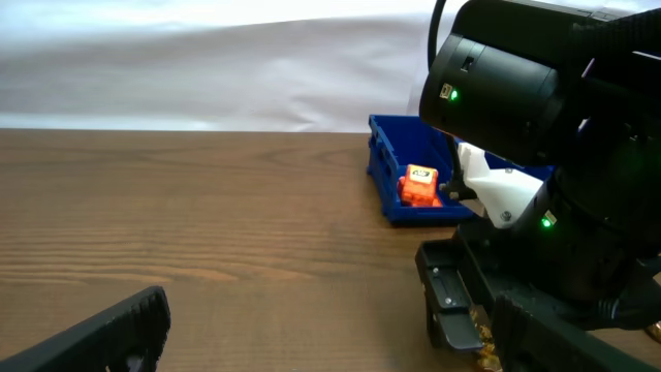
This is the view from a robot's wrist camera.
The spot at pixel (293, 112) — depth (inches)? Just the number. 23.4
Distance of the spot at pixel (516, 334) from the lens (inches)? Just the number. 3.1
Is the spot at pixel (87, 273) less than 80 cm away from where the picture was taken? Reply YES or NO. YES
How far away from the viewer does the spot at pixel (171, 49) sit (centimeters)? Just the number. 52.5
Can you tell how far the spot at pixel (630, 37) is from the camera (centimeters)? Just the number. 11.7
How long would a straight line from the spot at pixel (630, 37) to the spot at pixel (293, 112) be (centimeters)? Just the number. 50.9
